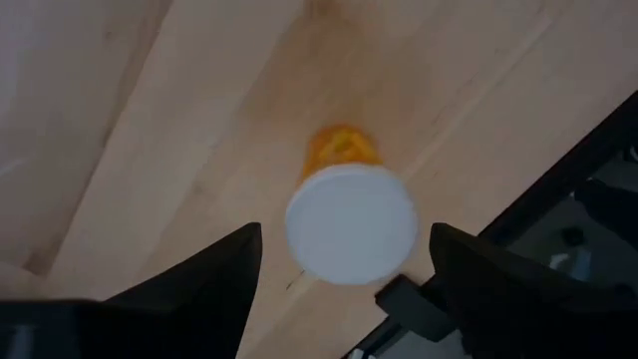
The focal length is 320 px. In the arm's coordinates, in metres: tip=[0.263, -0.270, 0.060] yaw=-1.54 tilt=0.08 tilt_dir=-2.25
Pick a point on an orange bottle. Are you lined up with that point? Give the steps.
Orange bottle: pixel (344, 213)
Where the gripper would land: (349, 235)
Offset right in the image ≈ -0.002 m
Offset up in the image ≈ 0.008 m
Image right, in the arm's axes = (cos(yaw), sin(yaw)) = (cos(-1.54), sin(-1.54)) = (0.031, -1.000)
Image up, in the arm's axes = (-sin(yaw), cos(yaw)) = (1.000, 0.031)
Move = offset right × image right + offset up × image up = -0.002 × (0.031, -1.000) + 0.008 × (1.000, 0.031) = (0.008, 0.002) m
Target = tip + move = (0.263, -0.270) + (0.008, 0.002) = (0.271, -0.268) m
Length of the move = √(0.008² + 0.002²) = 0.008 m
Lined up (within 0.02 m)? 0.008 < 0.02, so yes
